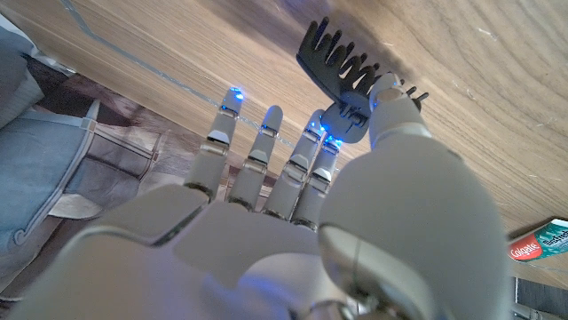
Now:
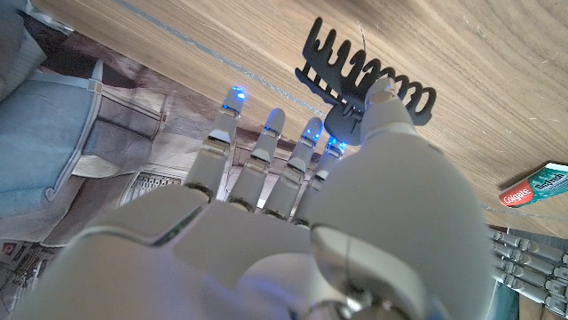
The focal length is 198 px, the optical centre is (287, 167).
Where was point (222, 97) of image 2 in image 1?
hidden
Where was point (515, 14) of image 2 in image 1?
[504, 82]
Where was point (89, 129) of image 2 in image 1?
[75, 167]
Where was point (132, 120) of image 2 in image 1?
[122, 158]
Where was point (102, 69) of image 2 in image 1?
[98, 108]
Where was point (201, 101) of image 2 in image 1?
[196, 140]
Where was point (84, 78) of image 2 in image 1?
[78, 117]
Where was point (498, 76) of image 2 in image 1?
[492, 135]
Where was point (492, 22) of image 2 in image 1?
[481, 87]
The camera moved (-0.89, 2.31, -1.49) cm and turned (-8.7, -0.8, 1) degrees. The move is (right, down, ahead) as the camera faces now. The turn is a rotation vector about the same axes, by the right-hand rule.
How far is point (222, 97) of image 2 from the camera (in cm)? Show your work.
In image 1: hidden, so can't triangulate
Depth ≈ 52.7 cm
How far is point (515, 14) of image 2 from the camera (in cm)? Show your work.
In image 1: (504, 82)
Lens distortion: small, but non-square pixels can throw off triangulation
Depth ≈ 14.9 cm
